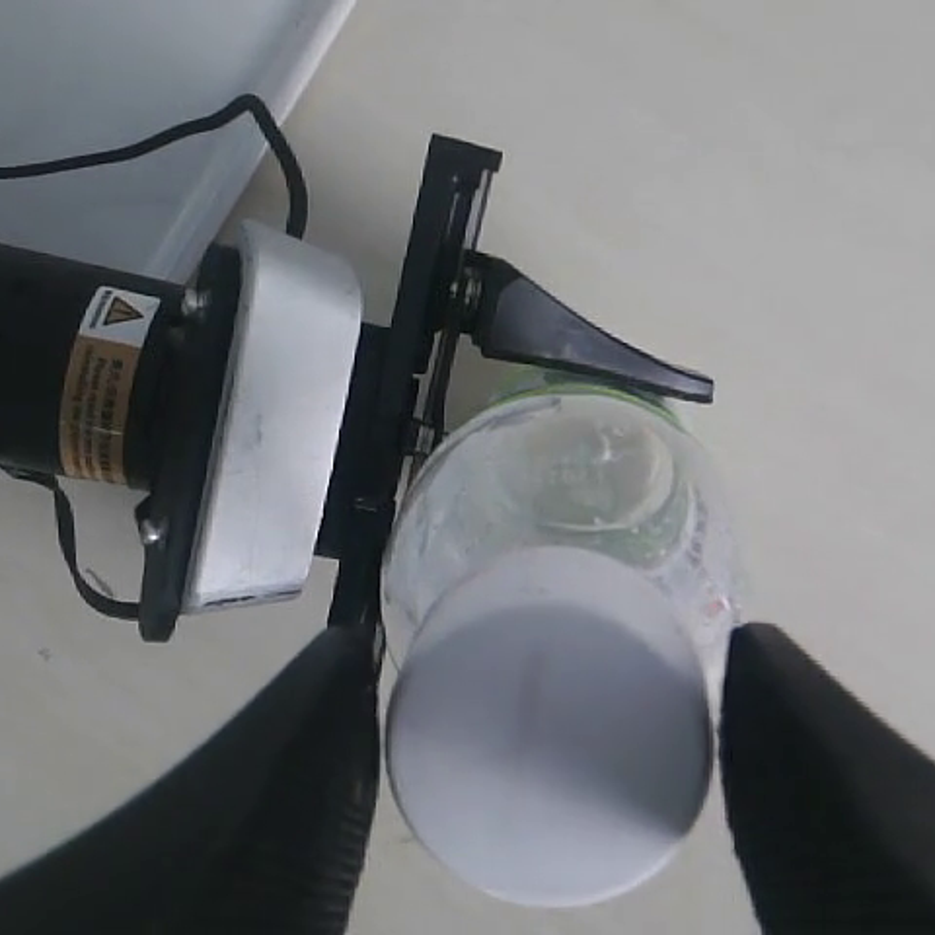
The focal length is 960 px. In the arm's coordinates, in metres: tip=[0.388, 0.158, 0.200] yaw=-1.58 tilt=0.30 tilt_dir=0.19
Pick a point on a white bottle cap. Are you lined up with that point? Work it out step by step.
White bottle cap: at (552, 748)
Going straight down, the gripper lands at: (555, 698)
Offset right in the picture ≈ 0.000 m
Offset up in the picture ≈ -0.002 m
Picture right, in the arm's axes = (cos(yaw), sin(yaw)) = (cos(-1.58), sin(-1.58)) = (-0.009, -1.000)
Picture up, in the arm's axes = (-sin(yaw), cos(yaw)) = (1.000, -0.009)
Move = offset right · picture right + offset up · picture up = 0.000 · (-0.009, -1.000) + (-0.002) · (1.000, -0.009) = (-0.002, 0.000) m
New position = tip + move = (0.388, 0.158) + (-0.002, 0.000) = (0.386, 0.158) m
Distance to move = √((-0.002)² + 0.000²) = 0.002 m
Lined up (within 0.02 m)? 0.002 < 0.02, so yes
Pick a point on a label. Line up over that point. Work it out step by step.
Label: at (119, 316)
Going straight down, the gripper lands at: (555, 698)
Offset right in the picture ≈ -0.112 m
Offset up in the picture ≈ 0.052 m
Picture right, in the arm's axes = (cos(yaw), sin(yaw)) = (cos(-1.58), sin(-1.58)) = (-0.009, -1.000)
Picture up, in the arm's axes = (-sin(yaw), cos(yaw)) = (1.000, -0.009)
Move = offset right · picture right + offset up · picture up = -0.112 · (-0.009, -1.000) + 0.052 · (1.000, -0.009) = (0.053, 0.112) m
New position = tip + move = (0.388, 0.158) + (0.053, 0.112) = (0.441, 0.270) m
Distance to move = √(0.053² + 0.112²) = 0.124 m
Lined up already (within 0.02 m)? 0.124 ≥ 0.02, so no
